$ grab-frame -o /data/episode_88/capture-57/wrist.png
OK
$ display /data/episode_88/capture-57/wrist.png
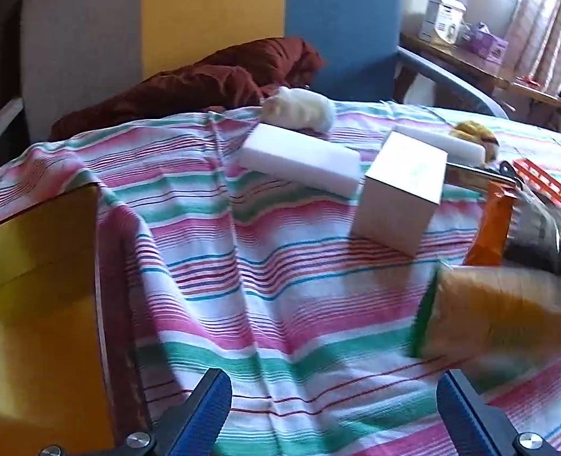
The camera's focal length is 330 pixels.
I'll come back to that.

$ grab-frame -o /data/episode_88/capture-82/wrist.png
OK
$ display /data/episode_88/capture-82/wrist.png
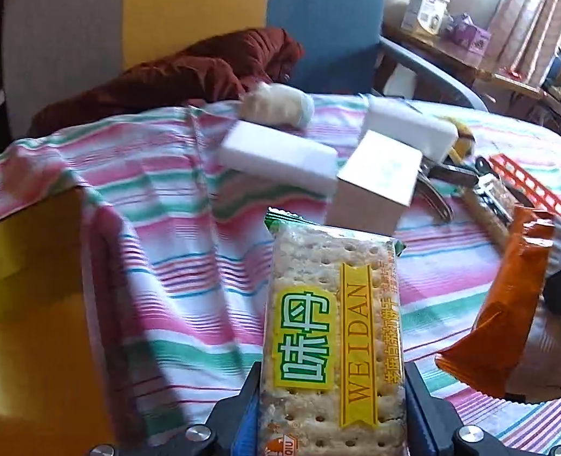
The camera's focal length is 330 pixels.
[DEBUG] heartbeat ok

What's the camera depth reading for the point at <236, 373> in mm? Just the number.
164

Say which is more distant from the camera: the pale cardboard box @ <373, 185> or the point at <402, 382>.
pale cardboard box @ <373, 185>

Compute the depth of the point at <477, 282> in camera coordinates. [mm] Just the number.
230

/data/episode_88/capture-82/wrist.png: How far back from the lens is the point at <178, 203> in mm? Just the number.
263

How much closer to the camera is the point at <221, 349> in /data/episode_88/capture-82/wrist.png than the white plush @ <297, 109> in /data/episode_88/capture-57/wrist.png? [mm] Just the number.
161

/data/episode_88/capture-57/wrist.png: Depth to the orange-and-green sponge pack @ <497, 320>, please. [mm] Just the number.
150

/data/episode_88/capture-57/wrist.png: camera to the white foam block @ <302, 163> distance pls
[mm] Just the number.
260

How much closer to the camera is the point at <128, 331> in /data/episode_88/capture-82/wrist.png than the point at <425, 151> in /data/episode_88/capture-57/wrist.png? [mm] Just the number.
71

